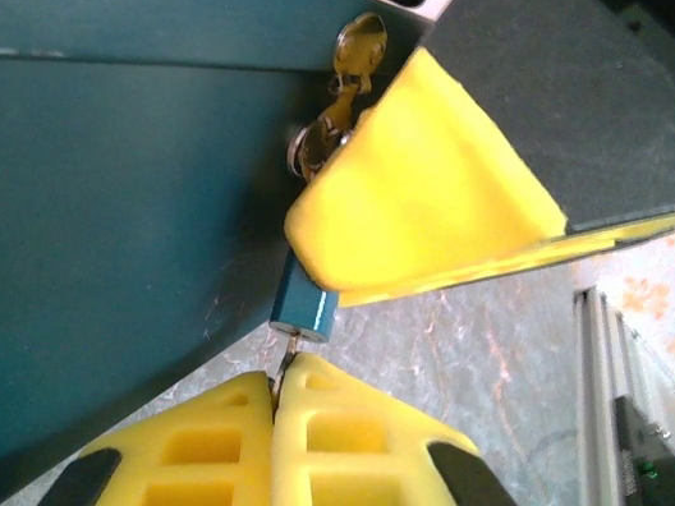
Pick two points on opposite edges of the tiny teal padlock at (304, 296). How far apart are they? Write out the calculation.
Physical span ≈ 1.1 cm
Edge pixels: (277, 289), (336, 306)
Span in pixels = √((336 − 277)² + (306 − 289)²) = 61 px
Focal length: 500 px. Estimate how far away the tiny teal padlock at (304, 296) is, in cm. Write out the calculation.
Distance from the camera = focal length × physical span ÷ span in pixels = 500 × 1.1 ÷ 61 = 9.0 cm
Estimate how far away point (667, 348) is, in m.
0.609
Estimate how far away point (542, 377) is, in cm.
37.5
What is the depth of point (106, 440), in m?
0.067
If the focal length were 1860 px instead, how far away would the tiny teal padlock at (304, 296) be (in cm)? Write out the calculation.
Distance from the camera = focal length × physical span ÷ span in pixels = 1860 × 1.1 ÷ 61 = 33.5 cm
